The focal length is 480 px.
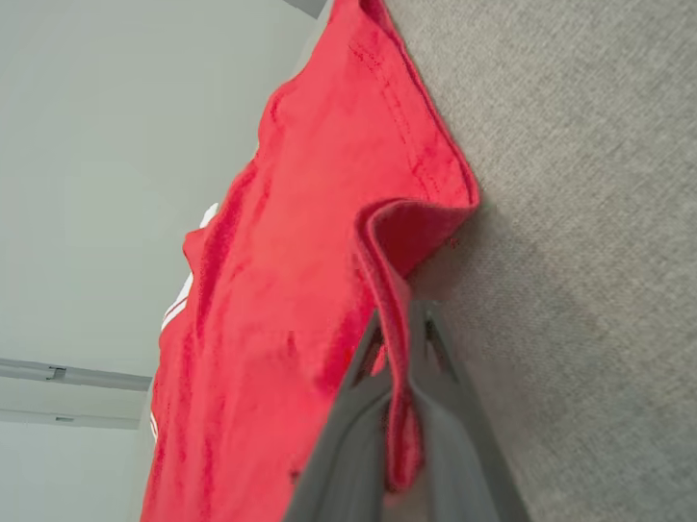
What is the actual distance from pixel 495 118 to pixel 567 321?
0.068 m

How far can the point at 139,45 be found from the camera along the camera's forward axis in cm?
66.2

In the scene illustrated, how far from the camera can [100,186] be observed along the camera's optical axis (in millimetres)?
805

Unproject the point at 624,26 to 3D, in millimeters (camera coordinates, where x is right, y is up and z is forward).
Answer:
(69, 59, 113)

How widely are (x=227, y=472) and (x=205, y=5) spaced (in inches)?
23.66

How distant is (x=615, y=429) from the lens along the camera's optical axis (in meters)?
0.100

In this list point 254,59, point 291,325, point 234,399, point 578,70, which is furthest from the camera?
point 254,59

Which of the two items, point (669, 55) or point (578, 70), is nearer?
point (669, 55)

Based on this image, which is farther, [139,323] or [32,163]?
[139,323]

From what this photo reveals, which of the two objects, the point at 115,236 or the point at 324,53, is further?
the point at 115,236

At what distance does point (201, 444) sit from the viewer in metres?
0.286

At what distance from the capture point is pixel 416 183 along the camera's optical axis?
16.5 centimetres

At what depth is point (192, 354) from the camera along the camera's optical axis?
1.180 ft

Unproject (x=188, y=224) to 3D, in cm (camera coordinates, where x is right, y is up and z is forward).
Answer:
(-28.4, 6.5, 87.9)

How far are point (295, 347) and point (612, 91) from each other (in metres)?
0.150

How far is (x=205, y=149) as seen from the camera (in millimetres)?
781

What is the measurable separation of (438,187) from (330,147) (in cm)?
9.3

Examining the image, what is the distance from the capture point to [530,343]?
0.120 metres

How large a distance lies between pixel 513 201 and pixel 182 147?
0.729 m

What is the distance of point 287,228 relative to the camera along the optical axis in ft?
0.834

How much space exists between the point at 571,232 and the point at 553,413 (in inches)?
1.80

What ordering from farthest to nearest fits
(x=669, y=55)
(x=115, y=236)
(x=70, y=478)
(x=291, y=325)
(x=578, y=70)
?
(x=70, y=478) → (x=115, y=236) → (x=291, y=325) → (x=578, y=70) → (x=669, y=55)

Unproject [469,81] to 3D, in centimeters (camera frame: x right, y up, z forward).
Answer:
(4.1, 6.1, 15.9)
